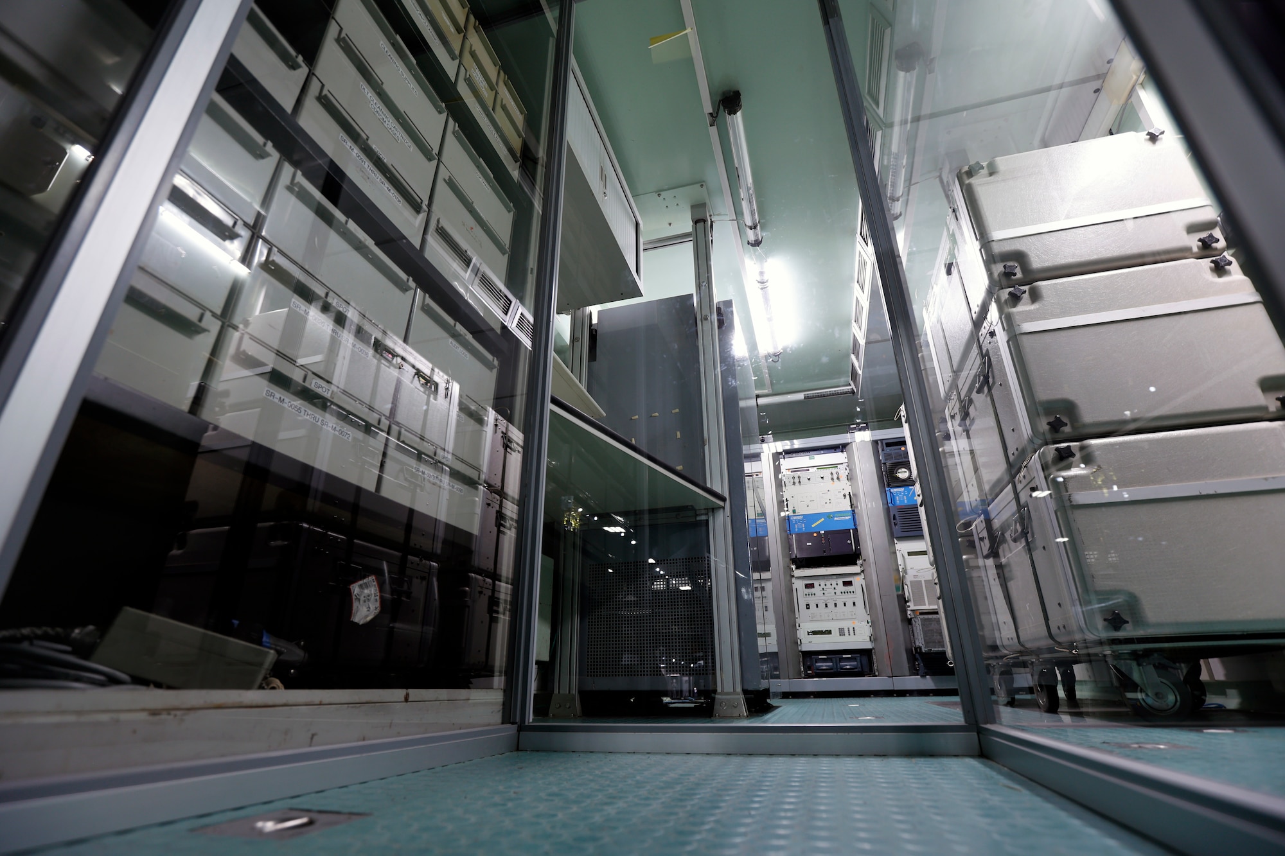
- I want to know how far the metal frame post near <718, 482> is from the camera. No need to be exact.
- Somewhere near 272 centimetres.
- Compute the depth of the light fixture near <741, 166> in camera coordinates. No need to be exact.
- Roughly 303 centimetres from the viewpoint.
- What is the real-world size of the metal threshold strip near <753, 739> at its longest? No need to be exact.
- close to 99 centimetres
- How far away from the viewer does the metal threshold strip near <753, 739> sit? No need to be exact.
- Roughly 146 centimetres from the viewpoint.
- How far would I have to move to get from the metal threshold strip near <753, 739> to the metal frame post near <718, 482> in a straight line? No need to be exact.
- My estimate is 134 centimetres.
